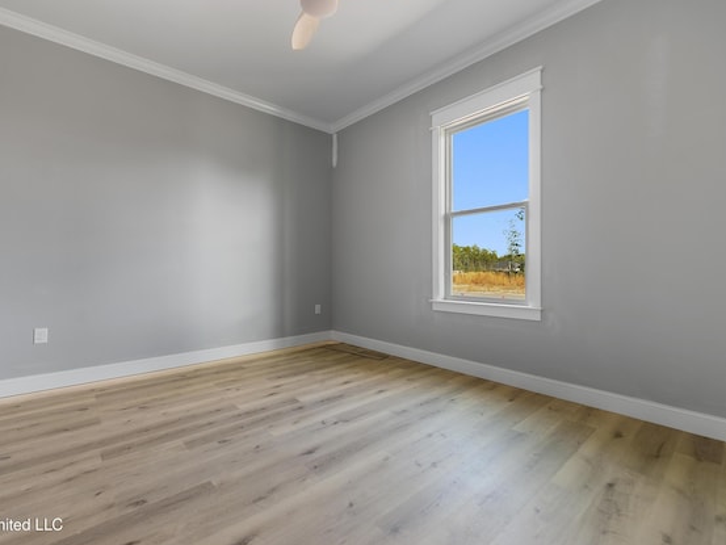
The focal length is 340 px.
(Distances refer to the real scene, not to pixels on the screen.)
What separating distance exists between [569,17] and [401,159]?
1656 mm

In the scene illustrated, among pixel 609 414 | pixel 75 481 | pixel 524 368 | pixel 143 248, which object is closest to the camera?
pixel 75 481

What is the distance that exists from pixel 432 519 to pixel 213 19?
3.27m

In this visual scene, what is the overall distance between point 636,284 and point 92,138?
405cm

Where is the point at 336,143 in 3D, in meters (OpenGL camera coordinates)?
(-0.32, 1.61, -4.27)

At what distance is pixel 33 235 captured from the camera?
8.35 feet

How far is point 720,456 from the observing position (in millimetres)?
1607

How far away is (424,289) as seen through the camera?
3.27 m

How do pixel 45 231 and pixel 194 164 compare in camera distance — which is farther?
pixel 194 164

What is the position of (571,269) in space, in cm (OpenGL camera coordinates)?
(141, 2, -229)

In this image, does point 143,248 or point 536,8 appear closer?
point 536,8

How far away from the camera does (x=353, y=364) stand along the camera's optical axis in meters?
3.24

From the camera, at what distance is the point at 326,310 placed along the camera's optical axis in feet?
14.2

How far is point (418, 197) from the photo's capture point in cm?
332

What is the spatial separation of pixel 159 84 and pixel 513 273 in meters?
3.49

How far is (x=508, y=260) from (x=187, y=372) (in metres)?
2.90

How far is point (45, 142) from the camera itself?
260cm

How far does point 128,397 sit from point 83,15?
2.73 metres

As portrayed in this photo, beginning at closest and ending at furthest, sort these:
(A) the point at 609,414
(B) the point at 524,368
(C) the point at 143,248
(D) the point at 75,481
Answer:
(D) the point at 75,481 < (A) the point at 609,414 < (B) the point at 524,368 < (C) the point at 143,248

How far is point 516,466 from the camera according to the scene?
1536mm

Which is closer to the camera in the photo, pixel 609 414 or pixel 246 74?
pixel 609 414

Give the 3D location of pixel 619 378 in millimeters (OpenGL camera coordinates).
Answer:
(1577, -653, -2085)

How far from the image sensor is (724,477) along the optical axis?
4.72 ft
